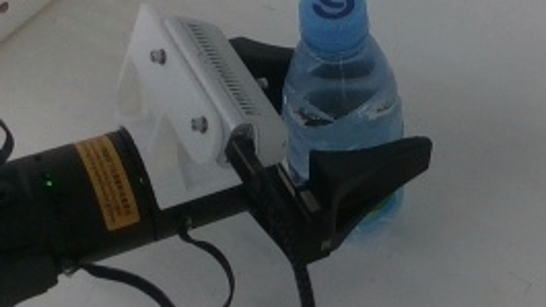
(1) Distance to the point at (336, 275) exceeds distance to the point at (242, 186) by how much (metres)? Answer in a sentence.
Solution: I'd say 0.098 m.
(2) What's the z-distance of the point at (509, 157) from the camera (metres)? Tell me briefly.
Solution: Depth: 0.566 m.
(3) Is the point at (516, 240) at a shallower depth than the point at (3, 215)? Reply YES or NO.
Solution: NO
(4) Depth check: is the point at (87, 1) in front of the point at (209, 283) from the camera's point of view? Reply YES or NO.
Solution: NO
